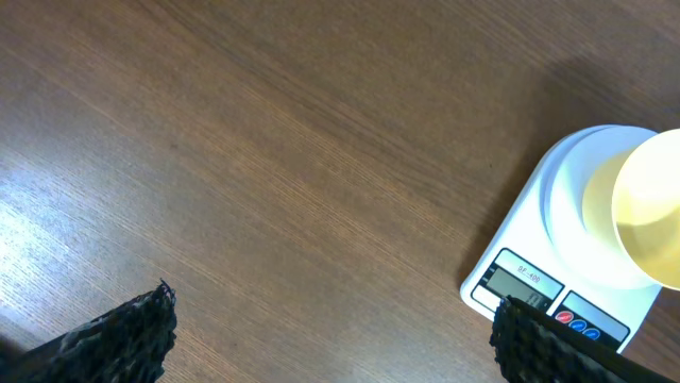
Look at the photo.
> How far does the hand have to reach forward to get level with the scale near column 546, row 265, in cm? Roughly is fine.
18 centimeters
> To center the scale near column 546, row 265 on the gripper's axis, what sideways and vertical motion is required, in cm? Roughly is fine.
right by 19 centimeters; down by 12 centimeters
